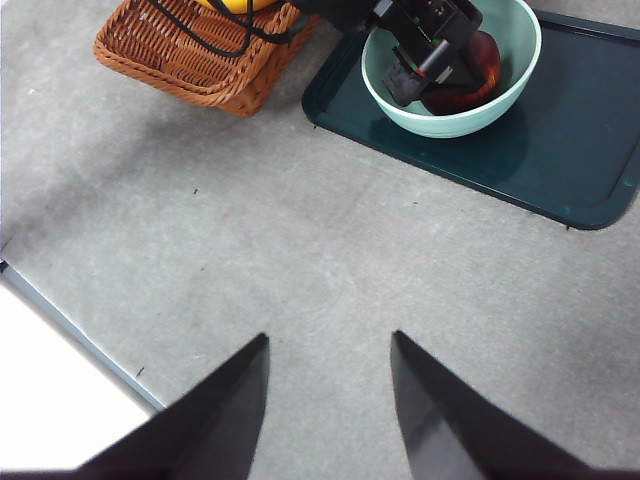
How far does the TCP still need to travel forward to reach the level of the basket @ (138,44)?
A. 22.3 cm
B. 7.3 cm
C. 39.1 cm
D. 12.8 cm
C. 39.1 cm
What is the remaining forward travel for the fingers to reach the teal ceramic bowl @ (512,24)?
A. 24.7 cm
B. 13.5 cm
A. 24.7 cm
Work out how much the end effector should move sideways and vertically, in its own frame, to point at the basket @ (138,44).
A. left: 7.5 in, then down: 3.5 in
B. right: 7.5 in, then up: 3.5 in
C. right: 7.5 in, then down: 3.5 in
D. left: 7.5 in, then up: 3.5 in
D. left: 7.5 in, then up: 3.5 in
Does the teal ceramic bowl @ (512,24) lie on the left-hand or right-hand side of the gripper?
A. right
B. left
A. right
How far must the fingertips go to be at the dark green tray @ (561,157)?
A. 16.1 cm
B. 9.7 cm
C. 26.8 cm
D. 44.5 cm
C. 26.8 cm
